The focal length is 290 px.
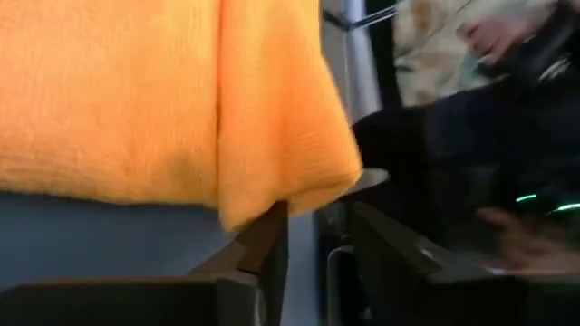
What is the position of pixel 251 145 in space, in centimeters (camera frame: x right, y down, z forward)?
(-1.5, -0.7, 10.5)

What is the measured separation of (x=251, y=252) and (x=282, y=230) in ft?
0.06

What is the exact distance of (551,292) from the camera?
35mm

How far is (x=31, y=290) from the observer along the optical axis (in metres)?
0.04

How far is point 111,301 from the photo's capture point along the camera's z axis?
36 mm

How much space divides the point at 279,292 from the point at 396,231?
38 mm

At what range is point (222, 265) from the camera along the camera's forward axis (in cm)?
6.2

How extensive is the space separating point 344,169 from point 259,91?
43 millimetres

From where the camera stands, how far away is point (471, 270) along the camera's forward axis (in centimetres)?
5.9

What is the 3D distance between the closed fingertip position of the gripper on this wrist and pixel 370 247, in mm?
28

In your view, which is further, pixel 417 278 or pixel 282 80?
pixel 282 80

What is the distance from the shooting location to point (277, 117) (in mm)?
109

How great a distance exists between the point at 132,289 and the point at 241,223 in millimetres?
65

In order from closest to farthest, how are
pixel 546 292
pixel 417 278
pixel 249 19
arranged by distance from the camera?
pixel 546 292 < pixel 417 278 < pixel 249 19

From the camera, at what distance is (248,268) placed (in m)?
0.06

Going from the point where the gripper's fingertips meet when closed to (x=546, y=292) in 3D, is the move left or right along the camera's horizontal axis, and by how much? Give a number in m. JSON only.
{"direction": "right", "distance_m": 0.020}

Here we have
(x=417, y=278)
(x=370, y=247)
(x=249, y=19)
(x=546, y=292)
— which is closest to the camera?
(x=546, y=292)

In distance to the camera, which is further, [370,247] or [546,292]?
[370,247]

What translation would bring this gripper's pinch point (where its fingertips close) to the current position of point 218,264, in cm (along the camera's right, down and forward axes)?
(-2.6, 0.2, -4.7)

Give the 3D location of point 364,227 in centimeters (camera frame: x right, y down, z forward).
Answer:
(2.2, 1.9, 8.8)

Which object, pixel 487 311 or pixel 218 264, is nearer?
pixel 487 311

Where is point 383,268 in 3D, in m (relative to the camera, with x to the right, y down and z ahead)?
(0.024, 0.027, 0.076)

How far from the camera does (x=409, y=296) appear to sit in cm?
6.3

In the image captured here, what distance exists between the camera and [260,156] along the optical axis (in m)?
0.10

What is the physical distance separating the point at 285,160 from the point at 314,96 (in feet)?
0.09
